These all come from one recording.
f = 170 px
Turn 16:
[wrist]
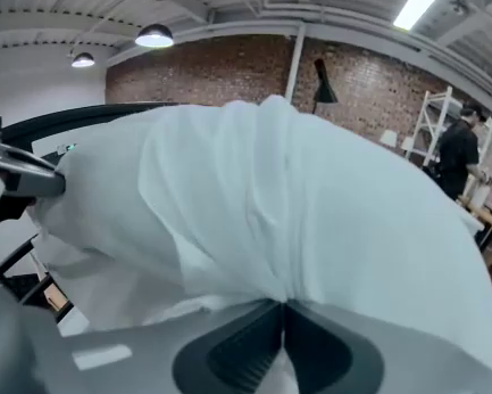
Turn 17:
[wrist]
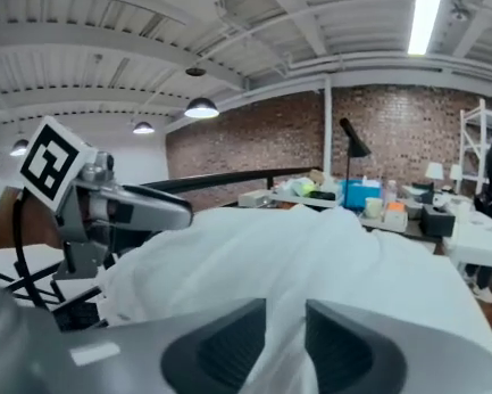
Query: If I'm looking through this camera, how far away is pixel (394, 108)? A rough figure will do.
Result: about 1.9 metres
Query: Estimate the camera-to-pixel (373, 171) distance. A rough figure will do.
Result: about 2.2 metres
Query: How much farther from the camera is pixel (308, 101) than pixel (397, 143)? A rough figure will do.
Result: about 0.8 metres
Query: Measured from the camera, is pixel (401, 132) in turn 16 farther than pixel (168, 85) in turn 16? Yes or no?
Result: no
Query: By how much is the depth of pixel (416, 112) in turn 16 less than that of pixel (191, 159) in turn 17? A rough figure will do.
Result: 3.5 metres
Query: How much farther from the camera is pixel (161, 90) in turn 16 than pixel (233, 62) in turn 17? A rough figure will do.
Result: 0.7 metres
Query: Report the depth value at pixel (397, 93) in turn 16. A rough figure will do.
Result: about 1.8 metres
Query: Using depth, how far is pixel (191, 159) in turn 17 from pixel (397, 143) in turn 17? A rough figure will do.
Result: about 5.1 metres
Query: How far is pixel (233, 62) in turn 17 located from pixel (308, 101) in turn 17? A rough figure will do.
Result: about 1.6 metres
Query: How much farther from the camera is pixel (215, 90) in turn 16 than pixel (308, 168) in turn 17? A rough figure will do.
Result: 0.6 metres
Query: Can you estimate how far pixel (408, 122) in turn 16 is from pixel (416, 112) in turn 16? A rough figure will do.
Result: about 0.2 metres
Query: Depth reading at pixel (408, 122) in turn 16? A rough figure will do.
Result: about 1.9 metres
